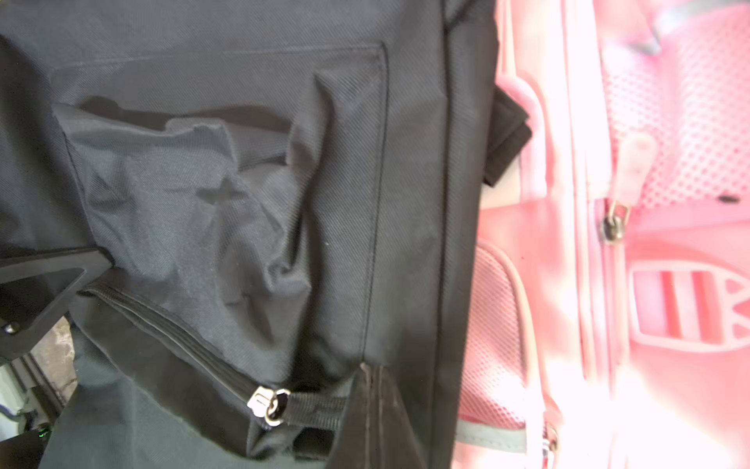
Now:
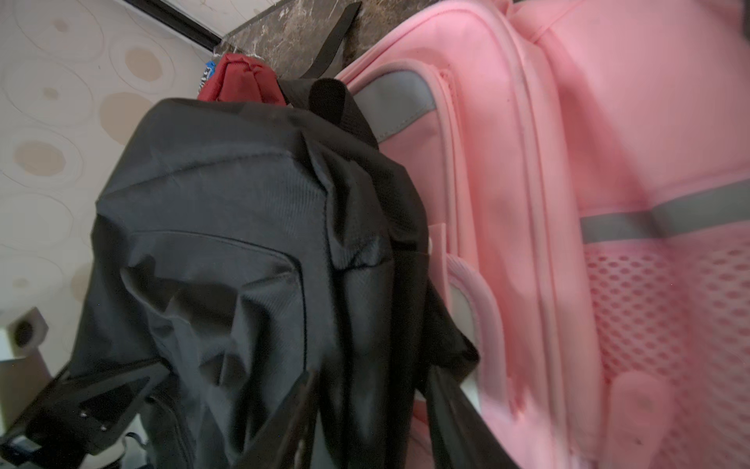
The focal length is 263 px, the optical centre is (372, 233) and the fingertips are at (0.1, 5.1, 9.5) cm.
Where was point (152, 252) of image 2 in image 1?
[106, 90]
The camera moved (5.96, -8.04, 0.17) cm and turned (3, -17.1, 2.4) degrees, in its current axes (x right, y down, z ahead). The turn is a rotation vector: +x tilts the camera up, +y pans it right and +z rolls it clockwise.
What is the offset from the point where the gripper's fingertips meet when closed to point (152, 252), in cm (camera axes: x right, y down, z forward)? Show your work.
Same point in image 1: (106, 90)
Lens distortion: small, but non-square pixels can throw off triangulation
Depth by eye ≈ 19.7 cm
Right of the camera = (x - centre x) × depth / focal length = (152 - 372) × 19.7 / 263 = -16.5 cm
Down from the camera = (y - centre y) × depth / focal length = (252 - 233) × 19.7 / 263 = 1.4 cm
Offset = (right, down, depth) - fingertips = (-16.5, 1.4, 19.7) - (0.1, 5.1, 9.5) = (-16.6, -3.7, 10.2) cm
Between the fingers? no
